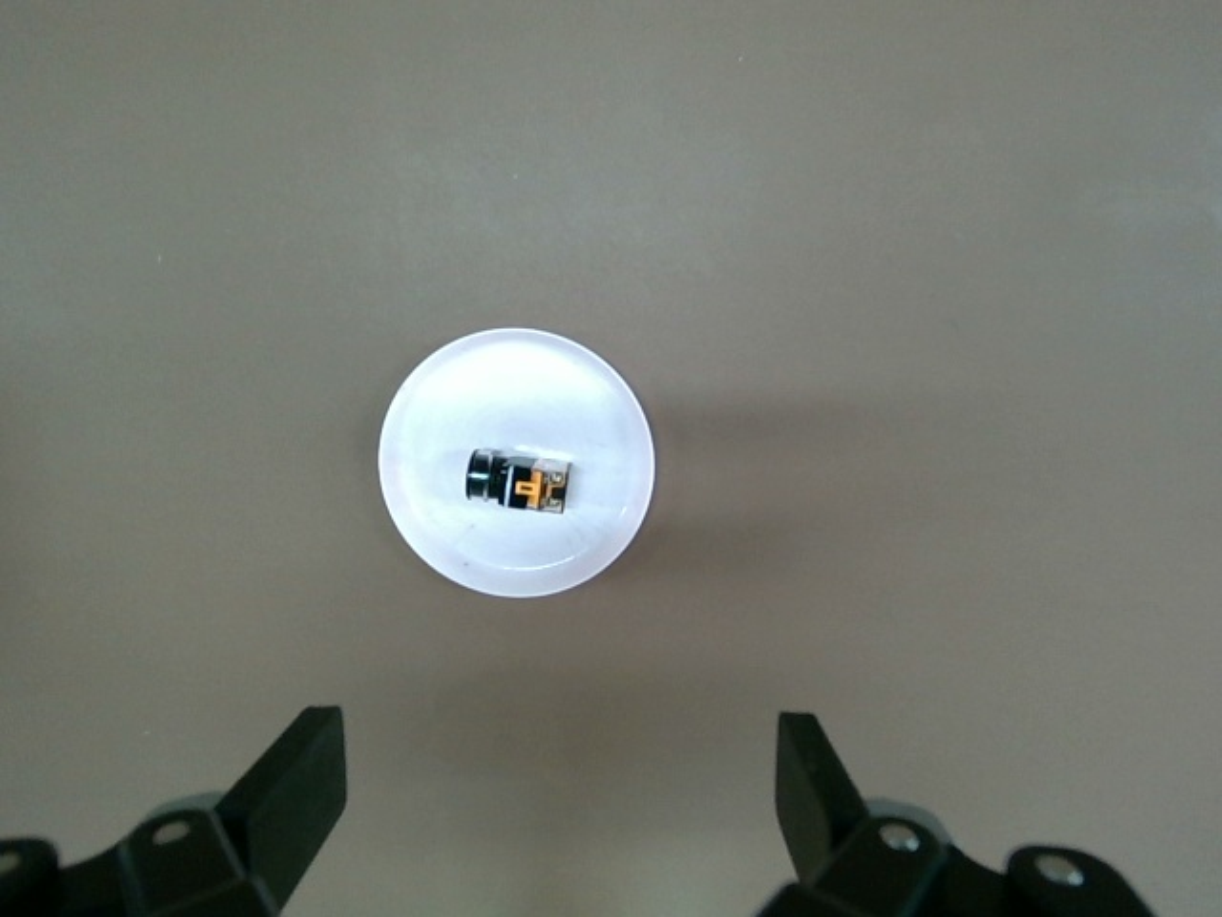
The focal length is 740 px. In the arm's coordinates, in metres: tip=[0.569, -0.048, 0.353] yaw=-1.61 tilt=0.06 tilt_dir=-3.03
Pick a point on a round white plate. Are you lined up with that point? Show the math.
Round white plate: at (510, 390)
Where the gripper would land: (590, 457)
Error right in the picture ~ -0.053 m
Error up in the picture ~ 0.047 m
Picture right, in the arm's axes = (cos(yaw), sin(yaw)) = (cos(-1.61), sin(-1.61)) = (-0.039, -0.999)
Picture up, in the arm's axes = (-sin(yaw), cos(yaw)) = (0.999, -0.039)
Move = error right * picture right + error up * picture up = -0.053 * (-0.039, -0.999) + 0.047 * (0.999, -0.039) = (0.049, 0.051) m
Target = tip + move = (0.569, -0.048) + (0.049, 0.051) = (0.618, 0.003) m
Distance to move = sqrt(0.049**2 + 0.051**2) = 0.071 m
Lined up (within 0.02 m)? 0.071 >= 0.02, so no
